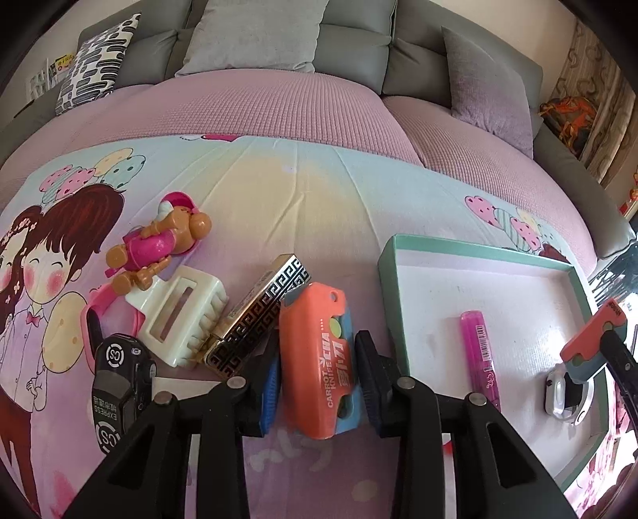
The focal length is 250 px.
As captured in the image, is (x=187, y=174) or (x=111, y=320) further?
(x=187, y=174)

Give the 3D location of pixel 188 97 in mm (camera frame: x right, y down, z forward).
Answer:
(-252, -346, 334)

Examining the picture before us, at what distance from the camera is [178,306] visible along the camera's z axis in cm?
11.1

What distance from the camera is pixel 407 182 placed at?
243mm

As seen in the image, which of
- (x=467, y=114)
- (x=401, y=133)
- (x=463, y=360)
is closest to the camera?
(x=463, y=360)

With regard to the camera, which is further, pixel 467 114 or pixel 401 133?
pixel 467 114

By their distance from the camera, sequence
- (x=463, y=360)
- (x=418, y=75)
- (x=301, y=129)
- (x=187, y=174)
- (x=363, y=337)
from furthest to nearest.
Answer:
(x=418, y=75), (x=301, y=129), (x=187, y=174), (x=463, y=360), (x=363, y=337)

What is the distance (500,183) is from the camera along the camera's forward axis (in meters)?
0.347

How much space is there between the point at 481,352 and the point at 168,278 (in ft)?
0.704

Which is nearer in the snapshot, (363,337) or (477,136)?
(363,337)

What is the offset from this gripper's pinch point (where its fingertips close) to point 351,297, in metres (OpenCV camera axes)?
(0.022, -0.020, 0.028)

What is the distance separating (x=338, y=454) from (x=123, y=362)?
119mm

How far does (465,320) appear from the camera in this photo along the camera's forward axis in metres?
0.149

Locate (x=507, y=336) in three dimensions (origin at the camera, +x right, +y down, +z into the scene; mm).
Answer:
(157, 51, 154)

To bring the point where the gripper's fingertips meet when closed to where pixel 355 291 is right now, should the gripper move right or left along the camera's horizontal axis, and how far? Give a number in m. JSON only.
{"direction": "right", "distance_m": 0.025}

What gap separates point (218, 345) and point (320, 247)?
3.86 inches

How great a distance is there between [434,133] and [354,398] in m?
0.529

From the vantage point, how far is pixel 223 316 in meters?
0.135

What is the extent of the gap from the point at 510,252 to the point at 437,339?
0.115 meters

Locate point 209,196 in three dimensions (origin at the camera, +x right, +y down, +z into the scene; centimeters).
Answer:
(-9.1, -6.6, 18.5)

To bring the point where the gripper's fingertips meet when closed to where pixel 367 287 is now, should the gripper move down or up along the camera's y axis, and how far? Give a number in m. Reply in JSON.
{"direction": "up", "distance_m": 0.026}

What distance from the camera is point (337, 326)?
4.22 inches

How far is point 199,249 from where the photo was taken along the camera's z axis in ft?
0.516

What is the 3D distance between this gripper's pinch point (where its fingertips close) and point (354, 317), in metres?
0.032

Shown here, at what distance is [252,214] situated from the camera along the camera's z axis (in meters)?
0.181

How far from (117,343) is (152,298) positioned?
3.5 centimetres

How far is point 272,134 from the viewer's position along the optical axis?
28.1 cm
